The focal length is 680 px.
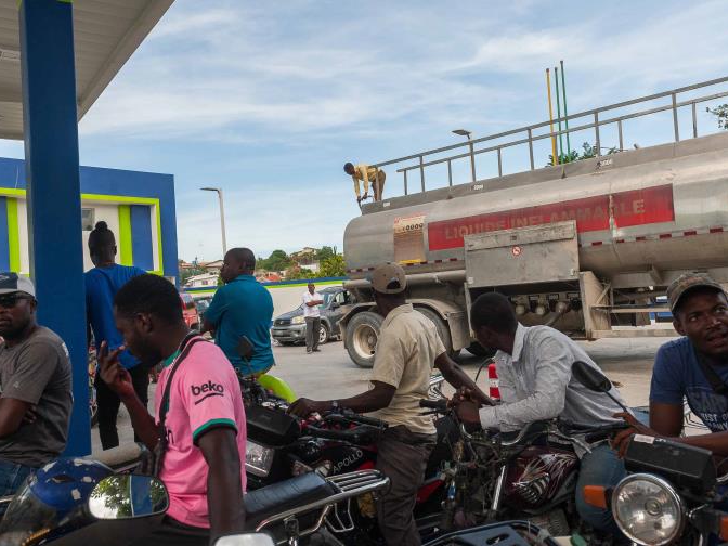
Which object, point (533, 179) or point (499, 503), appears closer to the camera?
point (499, 503)

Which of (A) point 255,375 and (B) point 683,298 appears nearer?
(B) point 683,298

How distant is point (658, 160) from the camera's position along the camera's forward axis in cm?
967

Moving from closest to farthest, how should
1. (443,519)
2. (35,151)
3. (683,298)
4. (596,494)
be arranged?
(596,494) < (683,298) < (443,519) < (35,151)

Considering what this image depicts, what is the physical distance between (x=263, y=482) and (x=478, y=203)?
340 inches

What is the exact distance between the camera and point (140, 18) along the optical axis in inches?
243

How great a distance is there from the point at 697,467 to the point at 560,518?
3.70 feet

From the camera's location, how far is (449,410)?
11.5 ft

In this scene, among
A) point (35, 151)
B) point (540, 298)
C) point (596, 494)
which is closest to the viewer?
point (596, 494)

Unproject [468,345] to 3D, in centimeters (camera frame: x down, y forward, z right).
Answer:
(128, 1200, 185)

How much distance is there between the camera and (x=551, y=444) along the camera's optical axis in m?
3.11

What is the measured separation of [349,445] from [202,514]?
1383mm

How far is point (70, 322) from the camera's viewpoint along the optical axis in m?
4.45

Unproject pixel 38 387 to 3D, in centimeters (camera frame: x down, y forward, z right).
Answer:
(49, 290, -140)

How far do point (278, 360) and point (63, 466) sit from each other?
1303cm

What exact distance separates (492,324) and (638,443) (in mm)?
1476

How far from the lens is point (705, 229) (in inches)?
355

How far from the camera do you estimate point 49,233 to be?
435cm

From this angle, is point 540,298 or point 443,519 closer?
point 443,519

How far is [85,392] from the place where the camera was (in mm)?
4484

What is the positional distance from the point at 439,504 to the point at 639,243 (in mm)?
7075

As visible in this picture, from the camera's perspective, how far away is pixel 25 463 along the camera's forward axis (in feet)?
9.50

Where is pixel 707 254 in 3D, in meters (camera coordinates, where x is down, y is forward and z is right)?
(-0.26, 9.15, 4.64)
